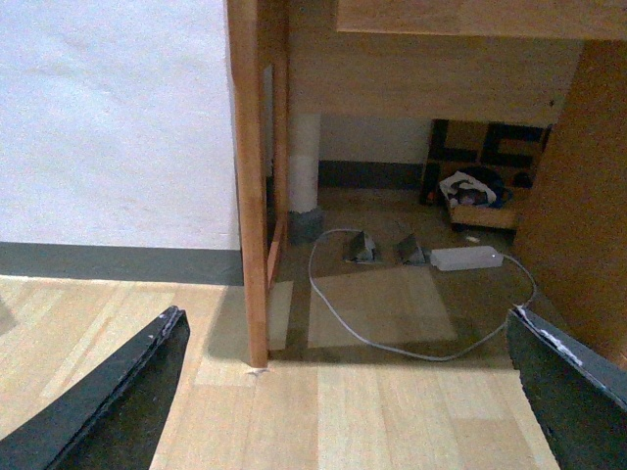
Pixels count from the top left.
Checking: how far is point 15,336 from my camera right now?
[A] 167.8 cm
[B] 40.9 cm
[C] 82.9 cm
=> C
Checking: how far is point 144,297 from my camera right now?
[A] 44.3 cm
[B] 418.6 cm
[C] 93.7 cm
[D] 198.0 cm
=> C
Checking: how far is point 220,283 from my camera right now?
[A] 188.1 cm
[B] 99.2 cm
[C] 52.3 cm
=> B
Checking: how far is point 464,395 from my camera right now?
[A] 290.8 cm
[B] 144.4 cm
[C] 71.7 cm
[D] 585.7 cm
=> C
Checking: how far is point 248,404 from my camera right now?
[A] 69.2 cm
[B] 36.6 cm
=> A
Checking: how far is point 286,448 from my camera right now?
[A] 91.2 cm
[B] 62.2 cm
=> B
